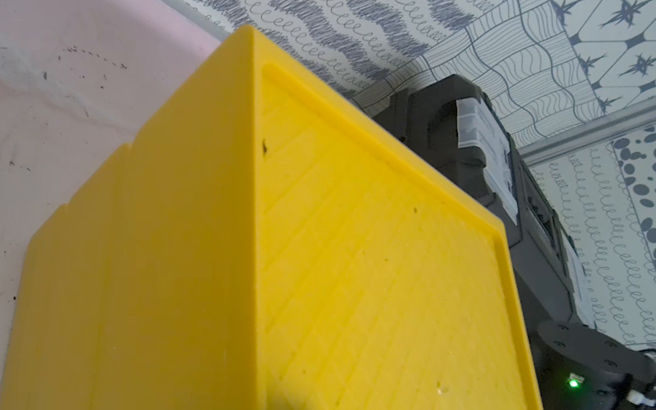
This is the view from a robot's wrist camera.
The surface at <64, 22> and the surface at <42, 409> differ in depth, and the closer of them is the surface at <42, 409>.
The surface at <337, 387> sits 10.8 centimeters from the camera.
The extra depth of the surface at <566, 290> over the surface at <32, 396> is 42.5 centimeters.
The z-distance from the camera to the surface at <353, 246> is 13.8 centimeters.
The camera is separated from the surface at <101, 349> by 12.3 centimeters.
The surface at <337, 387> and the surface at <566, 290> are 55.9 centimeters apart.
